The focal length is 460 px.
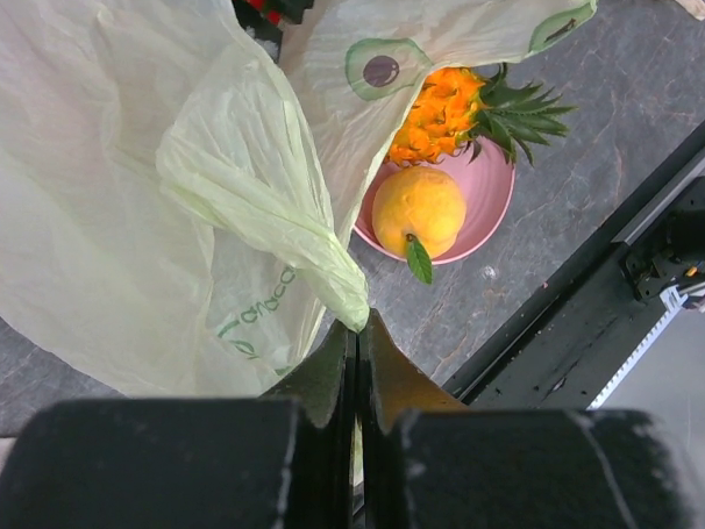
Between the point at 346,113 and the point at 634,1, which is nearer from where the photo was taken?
the point at 346,113

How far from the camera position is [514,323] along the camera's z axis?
1.589ft

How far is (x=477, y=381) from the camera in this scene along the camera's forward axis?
0.47 meters

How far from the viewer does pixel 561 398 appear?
1.618 ft

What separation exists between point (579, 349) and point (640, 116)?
30.3cm

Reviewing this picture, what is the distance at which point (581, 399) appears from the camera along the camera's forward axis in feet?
1.65

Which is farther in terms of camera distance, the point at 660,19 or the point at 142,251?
the point at 660,19

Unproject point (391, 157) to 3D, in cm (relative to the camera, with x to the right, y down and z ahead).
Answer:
(3.1, -8.6, 36.6)

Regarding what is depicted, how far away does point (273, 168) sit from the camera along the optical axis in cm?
14.7

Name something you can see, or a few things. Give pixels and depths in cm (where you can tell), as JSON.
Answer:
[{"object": "pineapple", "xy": [447, 111], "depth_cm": 33.0}, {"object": "bag", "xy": [161, 190]}, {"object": "black table rail", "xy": [590, 317], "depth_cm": 51.4}]

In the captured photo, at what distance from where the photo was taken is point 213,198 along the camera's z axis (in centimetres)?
13.9

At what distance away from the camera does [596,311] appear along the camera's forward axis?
518mm

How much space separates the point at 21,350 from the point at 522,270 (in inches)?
17.48

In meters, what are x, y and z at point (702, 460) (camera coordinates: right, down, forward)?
(0.463, 0.261, 0.588)

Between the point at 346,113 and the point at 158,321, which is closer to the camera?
the point at 158,321

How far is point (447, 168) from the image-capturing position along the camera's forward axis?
0.44m

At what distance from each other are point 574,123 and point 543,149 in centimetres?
5.7

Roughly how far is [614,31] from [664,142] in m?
0.15
